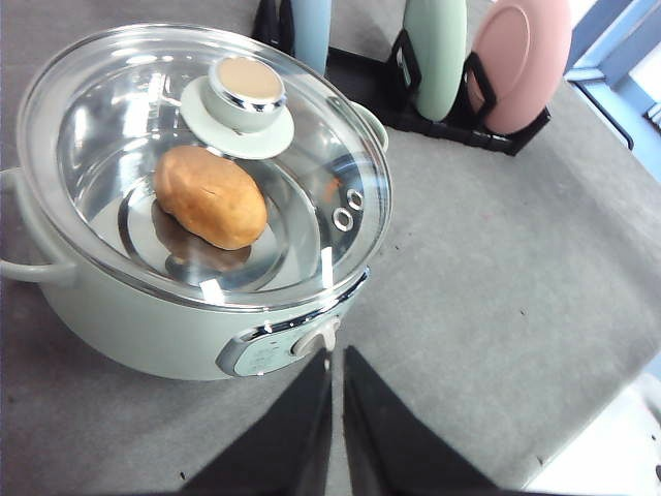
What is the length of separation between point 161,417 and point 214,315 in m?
0.133

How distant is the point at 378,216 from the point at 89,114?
213 mm

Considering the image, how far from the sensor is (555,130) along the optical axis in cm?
82.7

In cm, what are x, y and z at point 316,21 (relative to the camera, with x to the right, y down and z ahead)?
(-2.7, -22.6, 47.1)

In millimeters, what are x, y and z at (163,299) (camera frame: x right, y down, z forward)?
(-96, 28, 251)

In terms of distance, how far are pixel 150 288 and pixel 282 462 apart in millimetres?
198

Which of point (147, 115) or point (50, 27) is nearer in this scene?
point (147, 115)

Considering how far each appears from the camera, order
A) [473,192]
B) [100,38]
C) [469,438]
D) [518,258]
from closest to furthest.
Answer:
[100,38] < [469,438] < [518,258] < [473,192]

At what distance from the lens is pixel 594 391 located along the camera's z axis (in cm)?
52.3

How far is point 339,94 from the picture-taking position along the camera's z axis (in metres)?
0.397

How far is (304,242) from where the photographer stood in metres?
0.424

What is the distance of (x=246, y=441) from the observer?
8.1 centimetres

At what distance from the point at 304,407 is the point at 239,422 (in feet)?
0.973

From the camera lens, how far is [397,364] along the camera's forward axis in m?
0.444

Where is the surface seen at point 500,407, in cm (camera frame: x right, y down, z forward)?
(15.4, 15.8, 46.3)

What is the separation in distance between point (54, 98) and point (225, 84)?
11.4 centimetres

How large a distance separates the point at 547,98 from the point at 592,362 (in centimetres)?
32.4

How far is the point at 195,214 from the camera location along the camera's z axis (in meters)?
0.348

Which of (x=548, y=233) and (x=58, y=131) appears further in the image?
(x=548, y=233)

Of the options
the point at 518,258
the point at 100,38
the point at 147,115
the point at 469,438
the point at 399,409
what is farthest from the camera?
the point at 518,258

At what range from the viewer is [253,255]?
40.4cm

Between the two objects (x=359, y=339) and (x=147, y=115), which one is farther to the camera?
(x=359, y=339)

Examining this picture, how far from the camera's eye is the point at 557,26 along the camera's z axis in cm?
54.4
